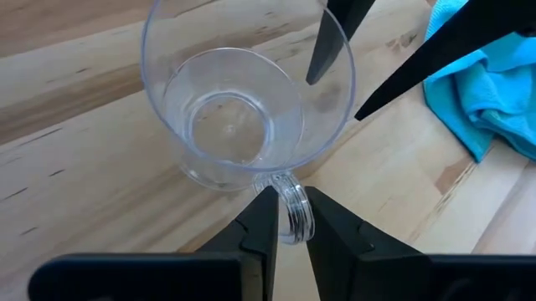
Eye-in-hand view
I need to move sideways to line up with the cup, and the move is 0.9 inches to the left.
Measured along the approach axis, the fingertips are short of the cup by 3.5 inches.
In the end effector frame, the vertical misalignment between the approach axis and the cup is 0.9 inches up.
